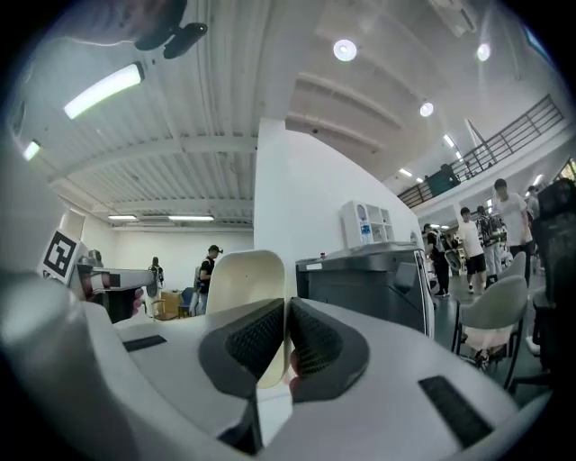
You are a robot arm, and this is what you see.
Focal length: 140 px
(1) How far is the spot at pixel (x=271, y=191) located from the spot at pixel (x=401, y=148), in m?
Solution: ~7.19 m.
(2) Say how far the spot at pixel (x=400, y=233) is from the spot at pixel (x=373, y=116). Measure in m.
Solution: ~5.07 m.
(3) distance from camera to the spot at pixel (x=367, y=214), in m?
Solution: ~1.92 m.
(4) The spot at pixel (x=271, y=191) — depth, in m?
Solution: ~0.89 m.
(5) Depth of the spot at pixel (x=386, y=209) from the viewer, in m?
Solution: ~2.20 m.
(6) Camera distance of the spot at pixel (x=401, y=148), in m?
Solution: ~4.47 m.
